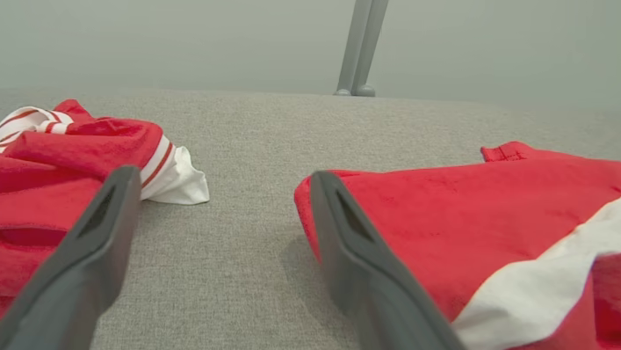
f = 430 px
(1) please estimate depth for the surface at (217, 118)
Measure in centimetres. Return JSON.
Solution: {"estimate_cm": 40.9}
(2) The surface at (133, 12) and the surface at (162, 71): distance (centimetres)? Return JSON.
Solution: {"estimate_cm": 11.2}
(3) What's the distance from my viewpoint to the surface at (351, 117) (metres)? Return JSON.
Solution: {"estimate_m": 0.456}
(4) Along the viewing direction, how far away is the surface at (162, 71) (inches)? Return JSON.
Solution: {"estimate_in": 28.4}
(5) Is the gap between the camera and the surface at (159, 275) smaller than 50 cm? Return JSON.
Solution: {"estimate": true}
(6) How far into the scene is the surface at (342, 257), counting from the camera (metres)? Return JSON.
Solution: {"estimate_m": 0.084}
